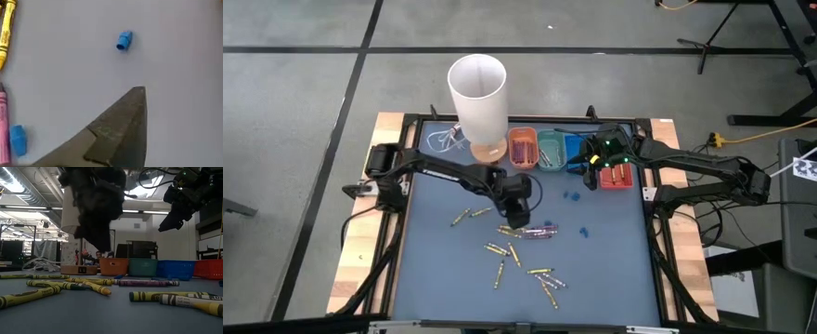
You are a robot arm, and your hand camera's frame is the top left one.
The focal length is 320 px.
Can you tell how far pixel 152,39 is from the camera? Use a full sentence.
Looking through the camera, pixel 152,39 is about 29.7 cm away.
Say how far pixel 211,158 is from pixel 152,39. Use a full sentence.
The real-world distance between pixel 211,158 and pixel 152,39 is approximately 12.0 cm.
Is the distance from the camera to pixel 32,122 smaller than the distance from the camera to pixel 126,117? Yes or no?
no
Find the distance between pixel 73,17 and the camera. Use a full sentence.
In this image, the depth of pixel 73,17 is roughly 33.4 cm.
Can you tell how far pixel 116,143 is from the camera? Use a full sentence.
From the lens, pixel 116,143 is about 6.9 cm away.
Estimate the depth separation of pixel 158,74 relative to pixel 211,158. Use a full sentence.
The depth gap between pixel 211,158 and the farther pixel 158,74 is 4.1 cm.
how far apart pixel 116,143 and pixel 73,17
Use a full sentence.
Between pixel 116,143 and pixel 73,17, the distance is 28.0 cm.
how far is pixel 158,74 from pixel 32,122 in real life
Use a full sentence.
Measured point to point, pixel 32,122 and pixel 158,74 are 11.9 cm apart.
